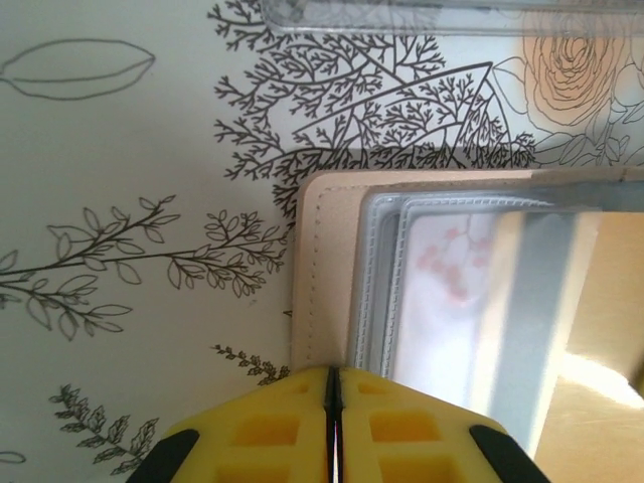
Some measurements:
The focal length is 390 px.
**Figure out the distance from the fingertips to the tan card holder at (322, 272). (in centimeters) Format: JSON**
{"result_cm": 3.0}

